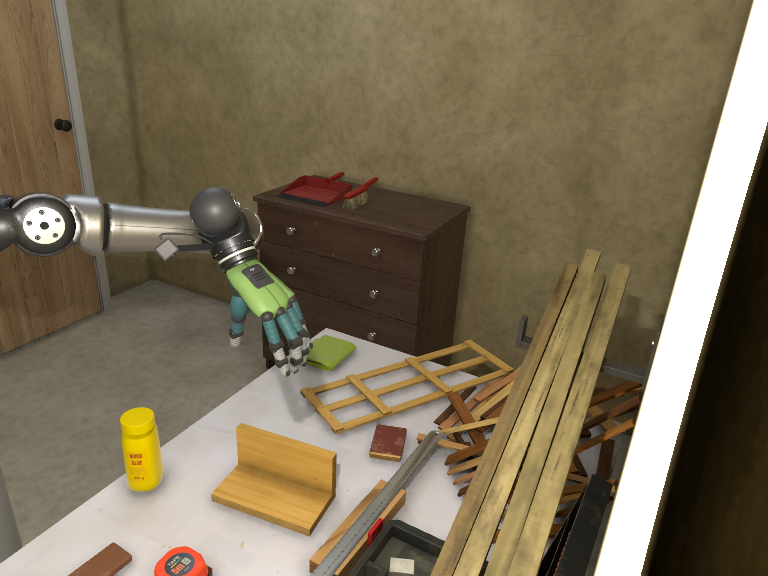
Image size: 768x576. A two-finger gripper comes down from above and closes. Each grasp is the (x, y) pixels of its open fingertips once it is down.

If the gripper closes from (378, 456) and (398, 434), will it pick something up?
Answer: No

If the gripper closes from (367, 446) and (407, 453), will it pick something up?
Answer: Yes

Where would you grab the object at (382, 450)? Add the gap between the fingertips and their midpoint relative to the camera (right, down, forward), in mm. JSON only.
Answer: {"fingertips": [[368, 441], [409, 448]], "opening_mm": 89, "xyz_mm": [10, 335, 1299]}

